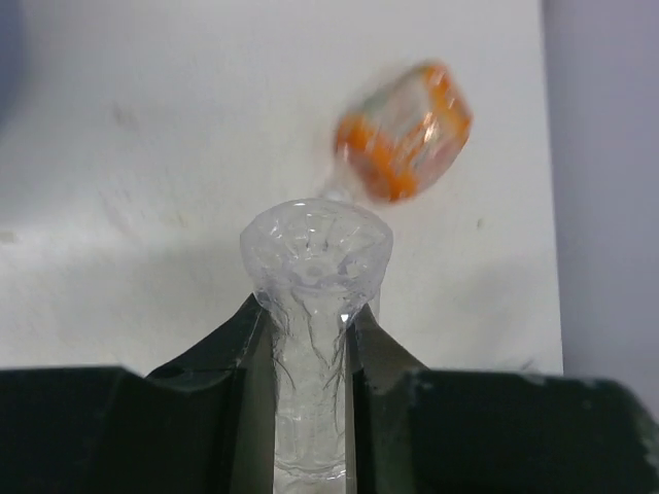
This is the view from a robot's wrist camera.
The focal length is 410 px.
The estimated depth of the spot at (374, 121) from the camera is 404 millimetres.
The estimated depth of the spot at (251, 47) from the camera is 396 millimetres.
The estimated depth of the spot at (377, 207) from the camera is 471 millimetres.
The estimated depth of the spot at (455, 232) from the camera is 537 millimetres.
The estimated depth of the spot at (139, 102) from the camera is 345 millimetres.
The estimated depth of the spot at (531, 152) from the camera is 620 millimetres.
